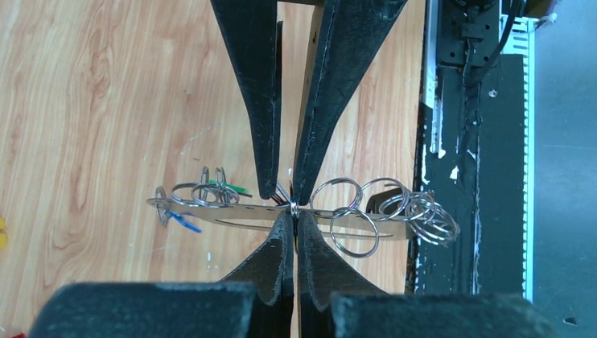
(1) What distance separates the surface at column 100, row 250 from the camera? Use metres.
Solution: 0.364 meters
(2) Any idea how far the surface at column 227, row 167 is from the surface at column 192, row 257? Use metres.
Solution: 0.102 meters
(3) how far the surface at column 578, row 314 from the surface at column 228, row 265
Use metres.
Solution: 0.383 meters
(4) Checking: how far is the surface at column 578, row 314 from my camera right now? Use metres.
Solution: 0.368 meters
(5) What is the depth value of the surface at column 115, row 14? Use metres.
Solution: 0.407 meters
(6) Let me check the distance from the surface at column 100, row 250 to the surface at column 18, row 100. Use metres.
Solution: 0.194 meters
